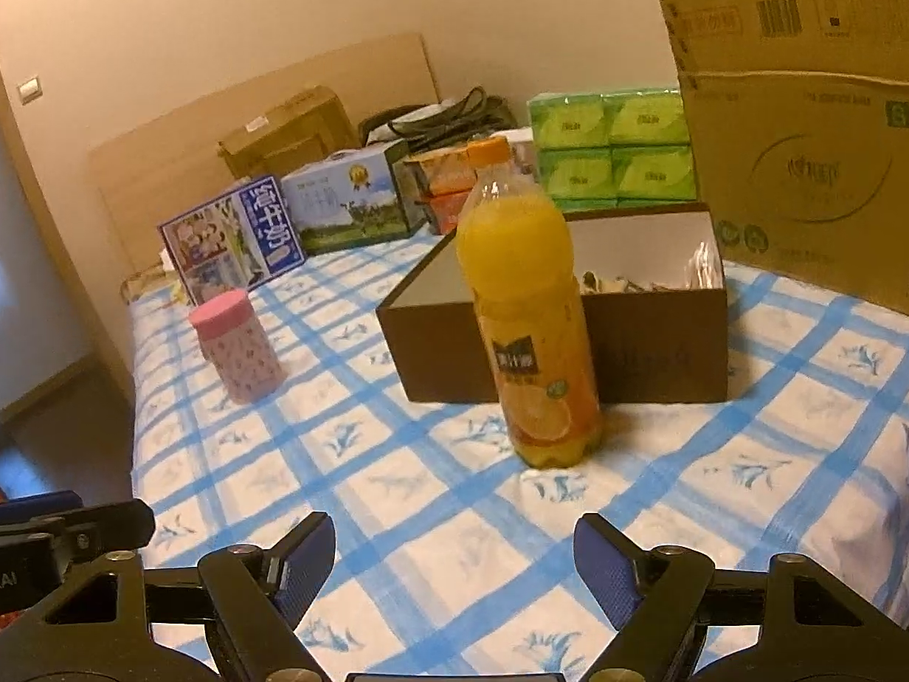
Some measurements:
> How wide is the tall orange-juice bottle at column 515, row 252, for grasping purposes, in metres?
0.081 m
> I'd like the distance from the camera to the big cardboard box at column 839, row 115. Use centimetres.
43.5 cm
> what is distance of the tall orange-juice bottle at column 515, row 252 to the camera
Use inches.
14.9 in
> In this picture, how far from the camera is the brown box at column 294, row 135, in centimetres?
159.6 cm
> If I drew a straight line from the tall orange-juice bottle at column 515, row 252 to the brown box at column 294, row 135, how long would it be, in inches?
60.1 in
